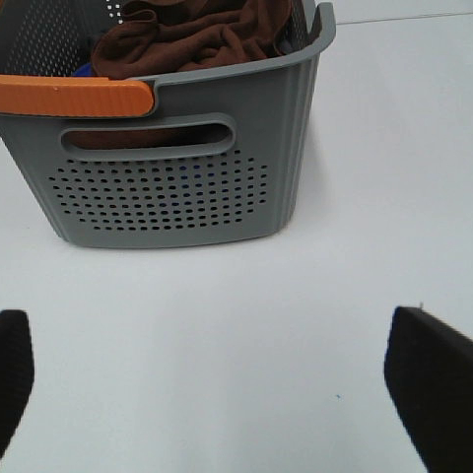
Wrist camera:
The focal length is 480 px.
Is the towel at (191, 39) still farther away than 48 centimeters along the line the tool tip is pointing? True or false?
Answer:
false
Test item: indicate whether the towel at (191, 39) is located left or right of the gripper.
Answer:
That's left.
